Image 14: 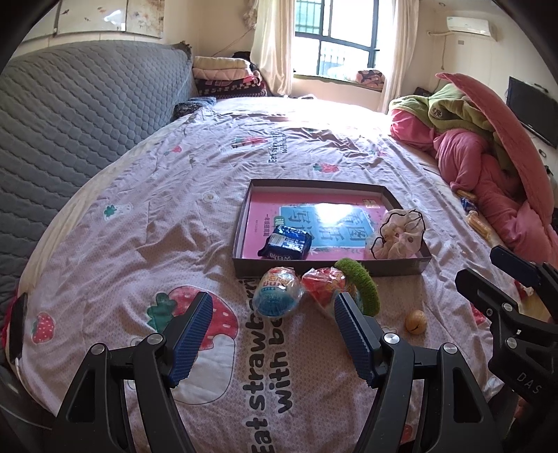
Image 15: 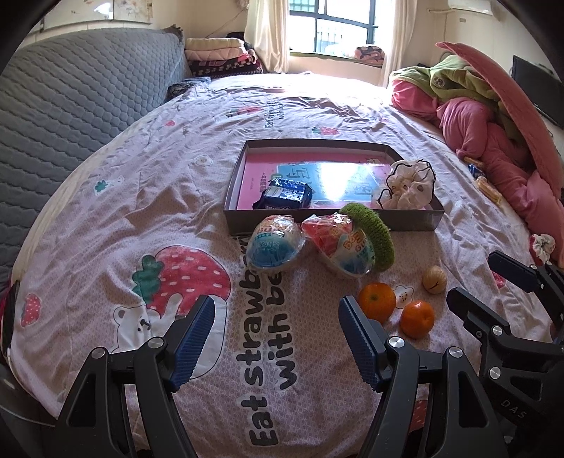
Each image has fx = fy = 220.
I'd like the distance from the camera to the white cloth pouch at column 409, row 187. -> Along the camera's viewing axis, the white cloth pouch at column 409, row 187 is 25.8 cm out.
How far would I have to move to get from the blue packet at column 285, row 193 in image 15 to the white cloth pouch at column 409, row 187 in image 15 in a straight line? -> From the blue packet at column 285, row 193 in image 15 to the white cloth pouch at column 409, row 187 in image 15 it is 17.4 cm.
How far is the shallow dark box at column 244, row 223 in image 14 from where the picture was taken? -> Along the camera's viewing axis, the shallow dark box at column 244, row 223 in image 14 is 36.0 cm out.
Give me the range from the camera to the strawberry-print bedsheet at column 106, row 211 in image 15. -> The depth of the strawberry-print bedsheet at column 106, row 211 in image 15 is 28.4 cm.
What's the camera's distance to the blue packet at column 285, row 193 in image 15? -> In camera coordinates, the blue packet at column 285, row 193 in image 15 has a depth of 27.1 cm.
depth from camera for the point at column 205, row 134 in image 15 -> From the lens, the point at column 205, row 134 in image 15 is about 46.7 cm away.
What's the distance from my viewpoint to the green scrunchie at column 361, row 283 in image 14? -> Looking through the camera, the green scrunchie at column 361, row 283 in image 14 is about 21.1 cm away.
